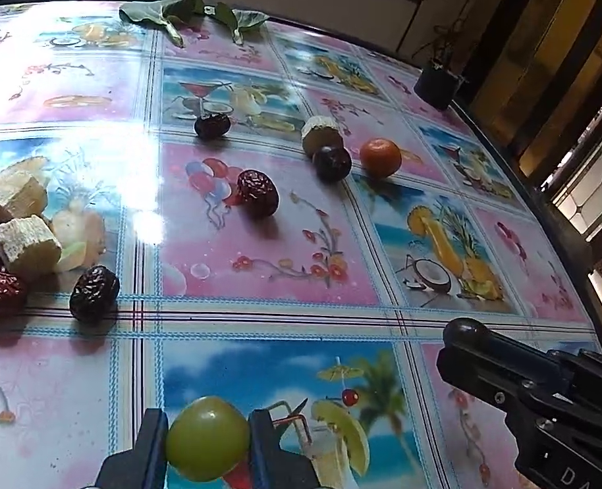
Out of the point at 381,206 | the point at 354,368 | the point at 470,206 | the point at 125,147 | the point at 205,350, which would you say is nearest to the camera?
the point at 205,350

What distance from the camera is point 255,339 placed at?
186 mm

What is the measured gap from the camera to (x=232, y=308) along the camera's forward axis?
0.632ft

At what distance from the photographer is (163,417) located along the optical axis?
0.10 metres

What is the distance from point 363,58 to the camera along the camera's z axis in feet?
1.90

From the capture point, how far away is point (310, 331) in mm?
202

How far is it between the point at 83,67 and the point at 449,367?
1.212 ft

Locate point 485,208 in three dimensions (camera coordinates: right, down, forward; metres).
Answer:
(0.193, -0.044, 0.394)

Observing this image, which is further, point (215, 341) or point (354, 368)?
point (354, 368)

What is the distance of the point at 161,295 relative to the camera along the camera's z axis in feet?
0.60

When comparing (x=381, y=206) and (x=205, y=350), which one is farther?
(x=381, y=206)

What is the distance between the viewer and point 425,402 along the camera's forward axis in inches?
7.97

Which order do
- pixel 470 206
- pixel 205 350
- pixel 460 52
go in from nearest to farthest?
pixel 205 350, pixel 470 206, pixel 460 52

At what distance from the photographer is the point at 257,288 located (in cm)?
20.7

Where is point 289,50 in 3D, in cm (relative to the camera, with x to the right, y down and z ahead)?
(-0.3, -25.7, 49.6)

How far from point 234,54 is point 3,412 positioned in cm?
41.9

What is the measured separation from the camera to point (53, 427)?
0.12m

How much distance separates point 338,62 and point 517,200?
291mm

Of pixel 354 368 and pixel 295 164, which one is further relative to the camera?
pixel 295 164

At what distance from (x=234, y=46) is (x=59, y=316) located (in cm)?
39.6

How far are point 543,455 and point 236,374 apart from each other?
5.15 inches

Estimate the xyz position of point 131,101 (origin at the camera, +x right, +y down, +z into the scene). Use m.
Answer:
(-0.126, -0.118, 0.288)

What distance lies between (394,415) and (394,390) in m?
0.01
